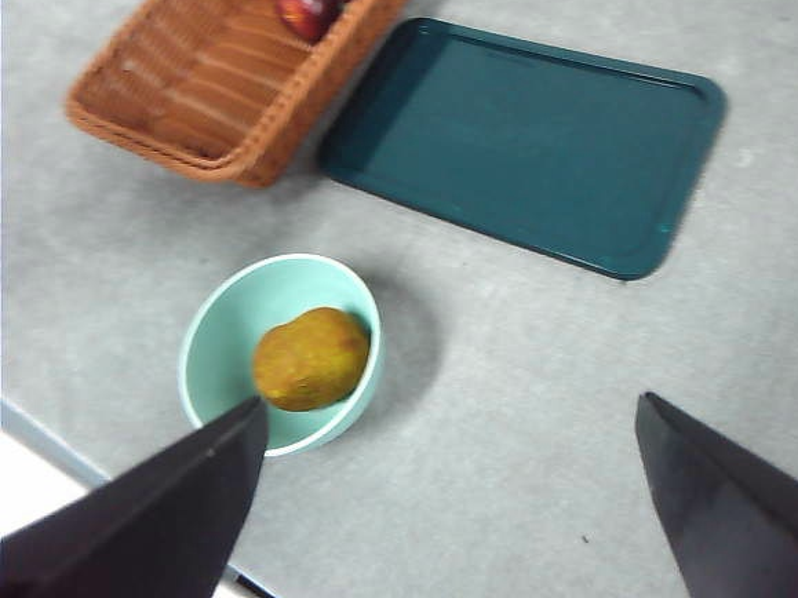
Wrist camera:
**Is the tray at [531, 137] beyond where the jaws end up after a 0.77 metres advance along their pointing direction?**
Nope.

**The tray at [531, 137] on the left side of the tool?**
Nope.

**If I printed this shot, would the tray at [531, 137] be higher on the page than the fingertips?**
Yep.

